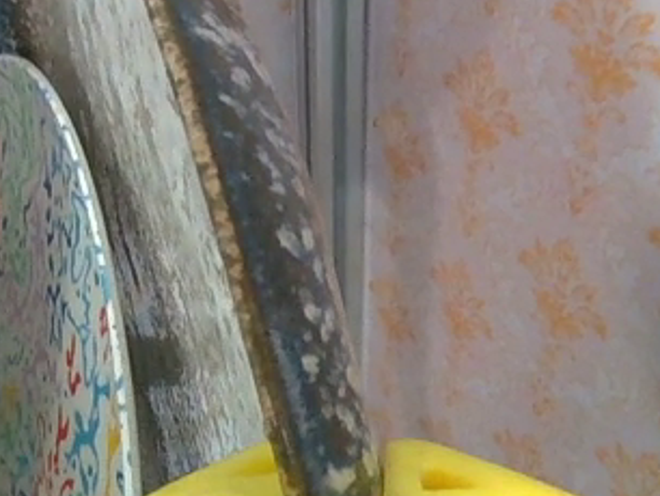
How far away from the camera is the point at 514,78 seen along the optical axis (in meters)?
0.355

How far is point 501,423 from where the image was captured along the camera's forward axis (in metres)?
0.457

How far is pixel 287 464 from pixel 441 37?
1.166 ft

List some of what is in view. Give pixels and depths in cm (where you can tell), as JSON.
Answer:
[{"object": "speckled plate", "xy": [160, 141]}, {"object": "squiggle-patterned plate", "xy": [20, 356], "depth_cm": 26.2}]

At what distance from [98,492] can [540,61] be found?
9.10 inches

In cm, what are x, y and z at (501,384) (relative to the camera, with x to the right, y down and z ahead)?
(8.9, 7.0, 44.4)

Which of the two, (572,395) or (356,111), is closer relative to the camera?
(572,395)

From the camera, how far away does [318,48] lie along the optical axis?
46.7 centimetres

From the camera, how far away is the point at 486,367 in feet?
1.489

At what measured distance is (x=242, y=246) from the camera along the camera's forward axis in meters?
0.068

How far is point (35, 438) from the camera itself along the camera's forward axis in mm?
250

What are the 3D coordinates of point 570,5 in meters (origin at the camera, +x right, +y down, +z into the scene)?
(0.091, -0.091, 0.307)

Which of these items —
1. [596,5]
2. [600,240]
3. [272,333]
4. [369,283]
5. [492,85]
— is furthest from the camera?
[369,283]

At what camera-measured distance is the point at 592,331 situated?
0.357 m

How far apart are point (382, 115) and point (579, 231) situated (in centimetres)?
16.9

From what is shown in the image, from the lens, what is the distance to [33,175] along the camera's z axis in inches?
9.71

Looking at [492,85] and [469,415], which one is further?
[469,415]

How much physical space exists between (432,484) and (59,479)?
0.576 ft
